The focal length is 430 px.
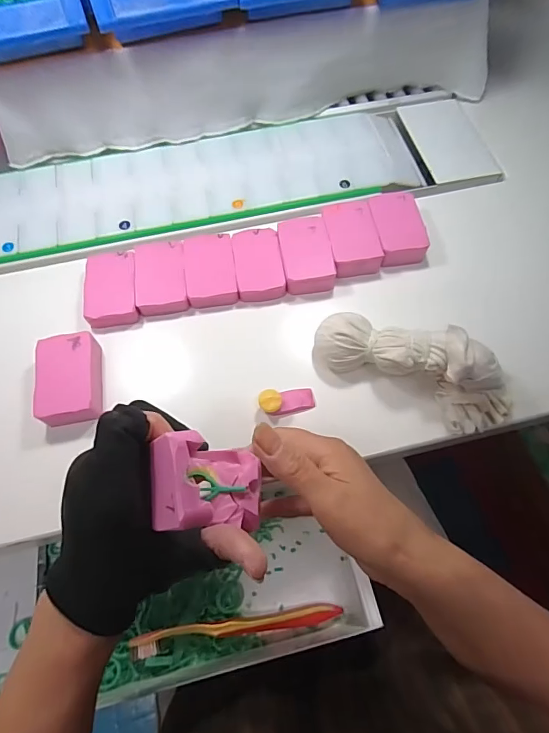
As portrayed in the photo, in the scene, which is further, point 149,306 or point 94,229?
point 94,229

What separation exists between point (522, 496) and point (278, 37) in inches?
22.99

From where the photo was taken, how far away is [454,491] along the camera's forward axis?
2.045ft

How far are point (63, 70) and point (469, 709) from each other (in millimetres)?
578

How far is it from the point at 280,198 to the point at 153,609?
1.374ft

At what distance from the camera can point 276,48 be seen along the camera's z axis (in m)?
0.439

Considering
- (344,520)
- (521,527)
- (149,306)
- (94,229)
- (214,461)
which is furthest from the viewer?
(521,527)

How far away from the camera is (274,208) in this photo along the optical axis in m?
0.439

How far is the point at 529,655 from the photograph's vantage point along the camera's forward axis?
0.223m

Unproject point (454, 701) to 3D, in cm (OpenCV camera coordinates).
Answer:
(9.5, 17.6, 22.5)

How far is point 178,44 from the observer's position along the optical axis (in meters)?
0.416

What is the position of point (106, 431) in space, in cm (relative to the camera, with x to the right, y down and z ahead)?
(-8.5, 3.3, 21.6)

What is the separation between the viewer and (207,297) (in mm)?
392

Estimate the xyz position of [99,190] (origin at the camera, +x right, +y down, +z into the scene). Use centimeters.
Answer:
(-18.4, -18.4, 45.0)

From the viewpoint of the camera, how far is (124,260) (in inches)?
15.93

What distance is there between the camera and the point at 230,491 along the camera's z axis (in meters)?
0.247

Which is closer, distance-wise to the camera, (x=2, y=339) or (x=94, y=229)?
(x=2, y=339)

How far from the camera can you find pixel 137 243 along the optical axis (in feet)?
1.363

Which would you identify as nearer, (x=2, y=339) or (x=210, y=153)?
(x=2, y=339)

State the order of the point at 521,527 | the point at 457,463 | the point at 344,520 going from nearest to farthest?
the point at 344,520
the point at 521,527
the point at 457,463

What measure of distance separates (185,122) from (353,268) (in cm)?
25.8

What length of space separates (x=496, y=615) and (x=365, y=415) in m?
0.170

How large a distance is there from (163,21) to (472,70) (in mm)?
349
